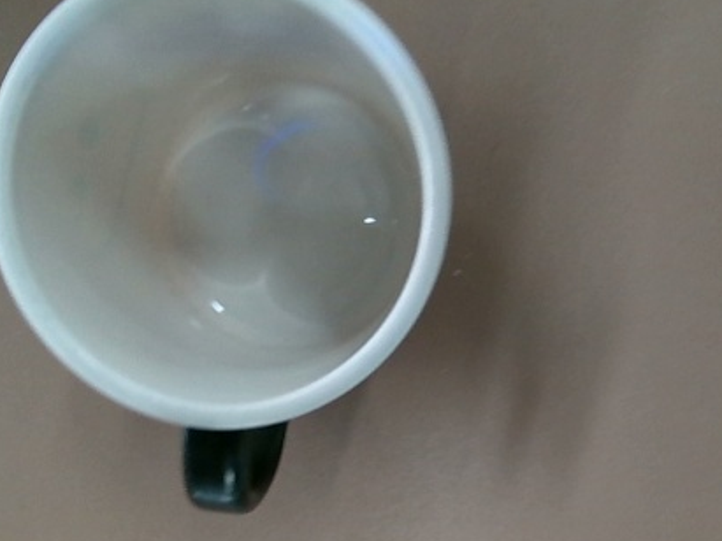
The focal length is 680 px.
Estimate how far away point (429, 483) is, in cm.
22.6
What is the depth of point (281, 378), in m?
0.17
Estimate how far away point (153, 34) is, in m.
0.16
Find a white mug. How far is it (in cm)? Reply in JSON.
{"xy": [218, 187], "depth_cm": 21.3}
